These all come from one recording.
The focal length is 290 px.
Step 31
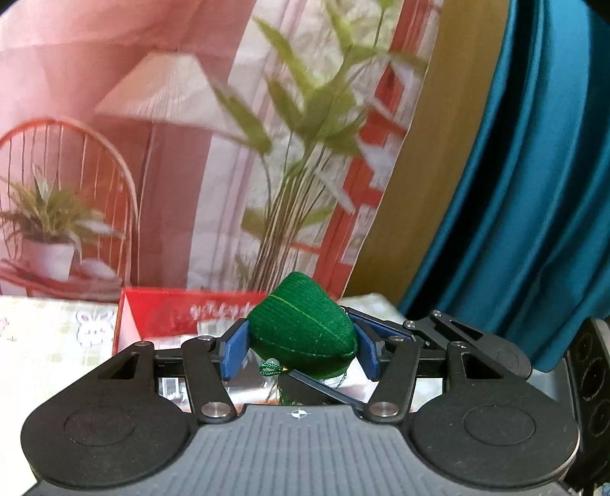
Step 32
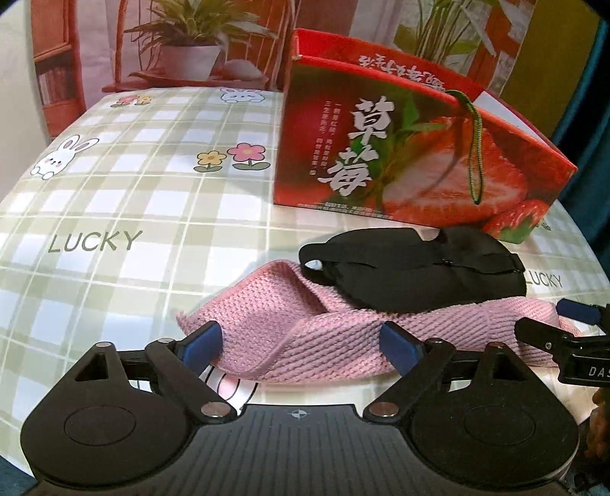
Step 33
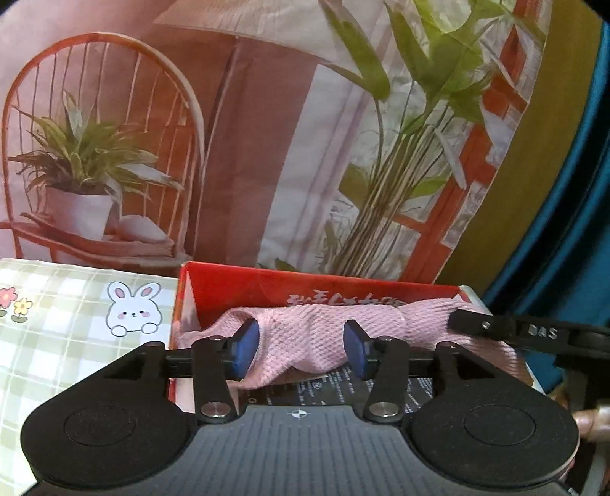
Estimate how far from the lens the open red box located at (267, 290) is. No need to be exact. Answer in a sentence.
That's 24 cm.
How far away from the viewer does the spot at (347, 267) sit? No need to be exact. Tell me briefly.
54 cm, roughly.
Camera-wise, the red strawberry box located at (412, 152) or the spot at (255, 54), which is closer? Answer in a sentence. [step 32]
I'd say the red strawberry box located at (412, 152).
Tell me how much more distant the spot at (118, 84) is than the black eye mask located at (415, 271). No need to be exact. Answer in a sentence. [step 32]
It's 31 cm deeper.
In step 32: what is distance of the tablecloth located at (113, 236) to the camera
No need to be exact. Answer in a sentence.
I'd estimate 20 cm.
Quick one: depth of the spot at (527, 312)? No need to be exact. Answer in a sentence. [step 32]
It's about 18 cm away.
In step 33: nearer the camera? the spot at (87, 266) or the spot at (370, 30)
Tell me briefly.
The spot at (370, 30), it seems.
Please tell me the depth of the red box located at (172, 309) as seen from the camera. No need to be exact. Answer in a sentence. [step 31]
I'd estimate 35 cm.
